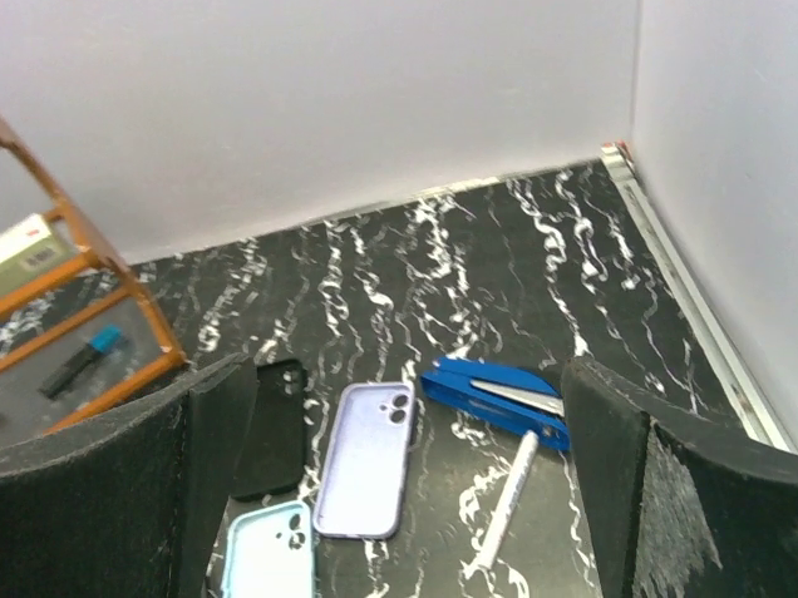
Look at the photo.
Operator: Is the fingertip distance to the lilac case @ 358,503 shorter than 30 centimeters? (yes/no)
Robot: no
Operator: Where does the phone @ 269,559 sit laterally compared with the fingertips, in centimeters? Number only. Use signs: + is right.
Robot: -13.5
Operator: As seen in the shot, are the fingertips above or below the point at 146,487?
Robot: above
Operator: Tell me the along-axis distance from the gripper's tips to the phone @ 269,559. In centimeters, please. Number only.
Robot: 4.9
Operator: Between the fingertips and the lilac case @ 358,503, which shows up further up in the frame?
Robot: the fingertips
